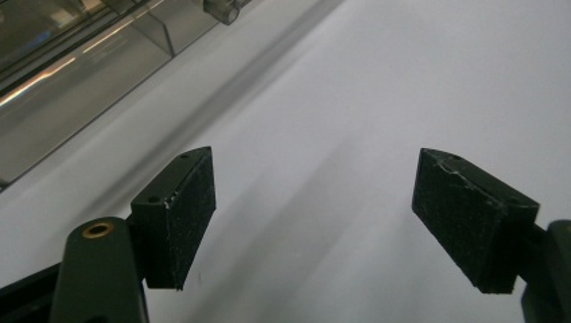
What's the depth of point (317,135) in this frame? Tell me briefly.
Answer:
Looking through the camera, point (317,135) is about 149 millimetres away.
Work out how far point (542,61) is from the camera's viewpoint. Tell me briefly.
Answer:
Point (542,61) is at a depth of 181 millimetres.
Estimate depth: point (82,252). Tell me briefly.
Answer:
Along the camera's viewing axis, point (82,252) is 59 millimetres out.
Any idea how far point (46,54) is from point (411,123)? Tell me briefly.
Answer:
Measured point to point, point (46,54) and point (411,123) are 197 millimetres apart.
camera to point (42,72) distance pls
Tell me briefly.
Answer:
Point (42,72) sits 81 millimetres from the camera.
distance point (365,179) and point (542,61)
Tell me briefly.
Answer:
A straight line from point (365,179) to point (542,61) would be 147 millimetres long.
